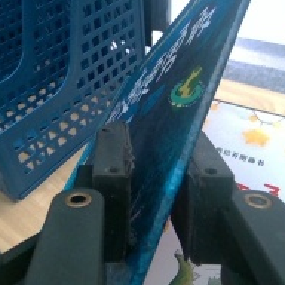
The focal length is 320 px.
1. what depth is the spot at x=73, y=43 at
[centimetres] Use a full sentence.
The camera sees the spot at x=73, y=43 at a depth of 33.9cm.
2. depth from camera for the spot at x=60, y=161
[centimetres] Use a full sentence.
The distance between the camera and the spot at x=60, y=161 comes out to 38.6cm.
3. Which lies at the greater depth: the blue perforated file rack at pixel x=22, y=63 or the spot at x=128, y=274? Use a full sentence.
Checking the blue perforated file rack at pixel x=22, y=63 against the spot at x=128, y=274, the farther from the camera turns out to be the blue perforated file rack at pixel x=22, y=63.
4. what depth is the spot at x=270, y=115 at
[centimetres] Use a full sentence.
Relative to the camera, the spot at x=270, y=115 sits at a depth of 44.4cm.
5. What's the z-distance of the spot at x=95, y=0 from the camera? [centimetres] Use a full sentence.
The distance from the camera to the spot at x=95, y=0 is 34.1cm.
